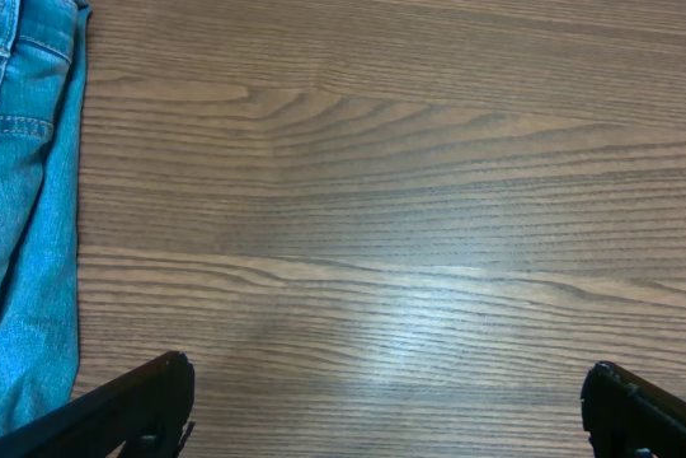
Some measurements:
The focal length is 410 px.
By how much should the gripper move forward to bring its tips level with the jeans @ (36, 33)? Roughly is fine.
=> 199 mm
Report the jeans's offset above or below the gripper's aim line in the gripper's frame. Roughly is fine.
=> up by 70 mm
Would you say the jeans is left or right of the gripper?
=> left
